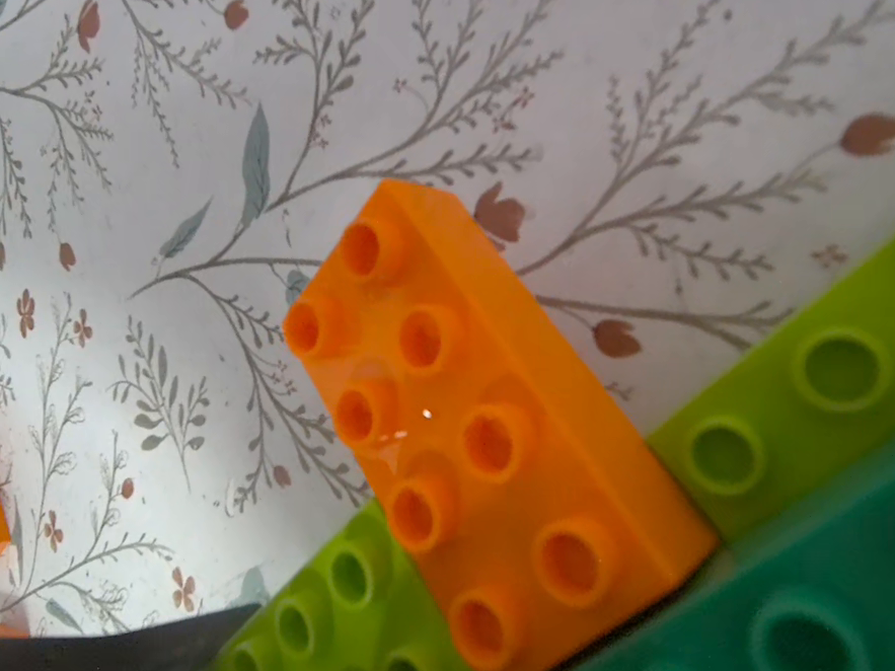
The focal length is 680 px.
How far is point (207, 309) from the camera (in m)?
0.194
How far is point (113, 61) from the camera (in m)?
0.222
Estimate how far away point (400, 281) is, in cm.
9.1
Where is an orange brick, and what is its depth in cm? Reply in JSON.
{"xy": [549, 531], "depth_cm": 7.8}
